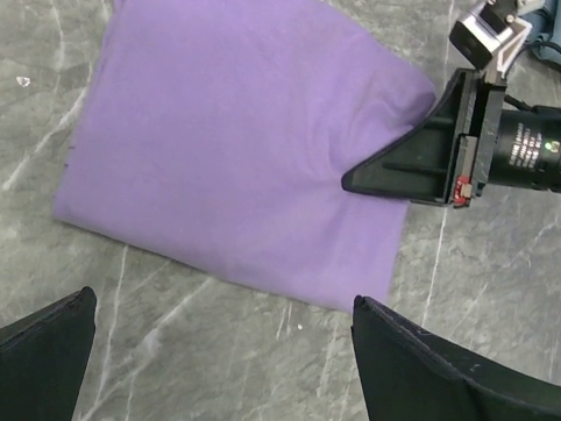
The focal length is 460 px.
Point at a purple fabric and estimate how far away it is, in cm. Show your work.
Pixel: (240, 94)
Endpoints: (93, 80), (365, 157)
Size in the image = sqrt((365 - 93)^2 + (157 - 80)^2) = 283 px
Actual size ≈ 21.7 cm
Distance = focal length * actual size / size in the image = 460 * 21.7 / 283 = 35.3 cm
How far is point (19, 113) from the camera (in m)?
0.270
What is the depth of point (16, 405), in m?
0.098
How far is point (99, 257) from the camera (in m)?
0.289
